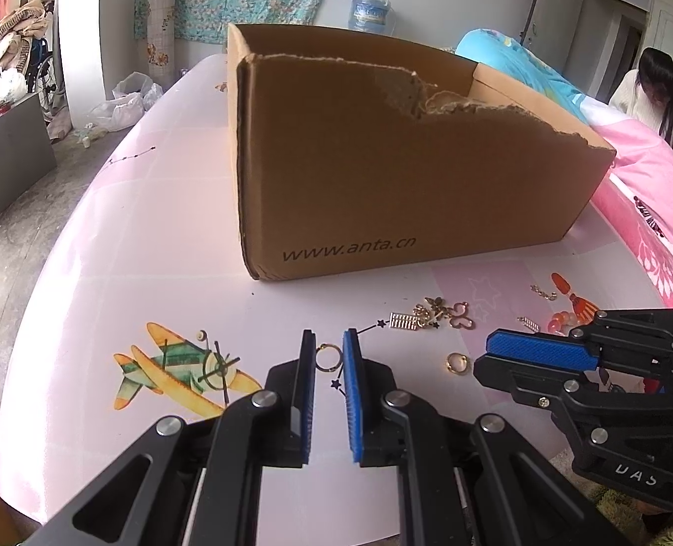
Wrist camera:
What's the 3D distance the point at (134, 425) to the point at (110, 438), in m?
0.014 meters.
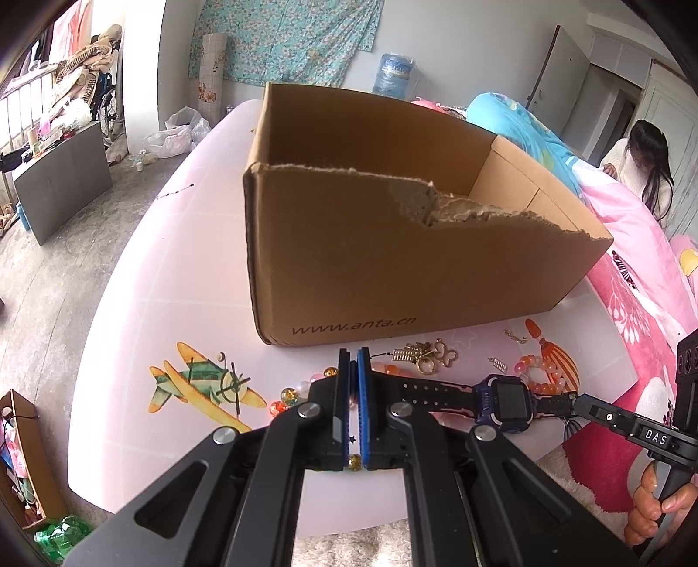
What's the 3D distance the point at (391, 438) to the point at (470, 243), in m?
0.089 meters.
